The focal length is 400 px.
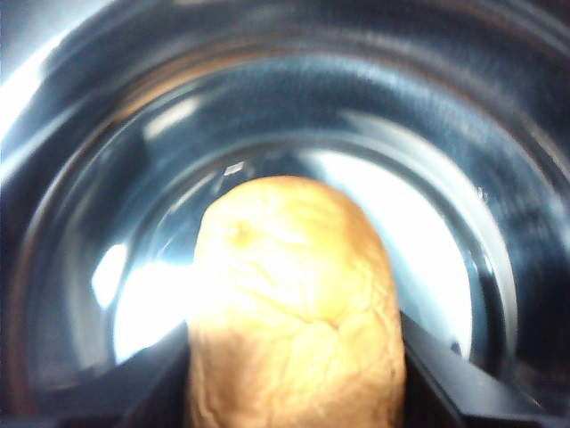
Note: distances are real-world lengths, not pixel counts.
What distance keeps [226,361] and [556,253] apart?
9.9 centimetres

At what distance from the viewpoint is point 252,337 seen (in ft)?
0.26

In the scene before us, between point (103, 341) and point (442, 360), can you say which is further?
point (103, 341)

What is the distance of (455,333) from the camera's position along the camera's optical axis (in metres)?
0.14

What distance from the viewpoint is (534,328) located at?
4.99 inches

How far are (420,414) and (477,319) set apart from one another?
0.07 metres

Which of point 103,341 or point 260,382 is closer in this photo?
point 260,382

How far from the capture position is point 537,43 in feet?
0.32

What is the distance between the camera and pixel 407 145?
0.466ft

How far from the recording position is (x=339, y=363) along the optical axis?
0.254 ft

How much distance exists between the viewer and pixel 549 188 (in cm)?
11.4

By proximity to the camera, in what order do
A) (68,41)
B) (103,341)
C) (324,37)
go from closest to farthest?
(68,41) → (324,37) → (103,341)

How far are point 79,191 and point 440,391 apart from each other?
109mm

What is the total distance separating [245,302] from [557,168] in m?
0.09

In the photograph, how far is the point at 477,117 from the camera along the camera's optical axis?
0.12 m

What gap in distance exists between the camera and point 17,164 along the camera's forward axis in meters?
0.10

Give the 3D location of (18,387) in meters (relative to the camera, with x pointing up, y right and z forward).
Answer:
(-0.050, -0.079, 0.115)

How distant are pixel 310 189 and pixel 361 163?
60 mm

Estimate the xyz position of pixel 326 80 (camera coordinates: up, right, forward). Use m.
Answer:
(0.042, 0.011, 0.130)

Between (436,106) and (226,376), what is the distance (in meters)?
0.10

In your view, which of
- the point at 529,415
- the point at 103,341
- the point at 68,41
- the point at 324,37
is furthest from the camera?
the point at 103,341

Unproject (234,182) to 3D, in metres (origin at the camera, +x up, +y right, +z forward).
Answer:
(0.012, -0.022, 0.152)

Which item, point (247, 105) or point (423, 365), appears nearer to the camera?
point (423, 365)
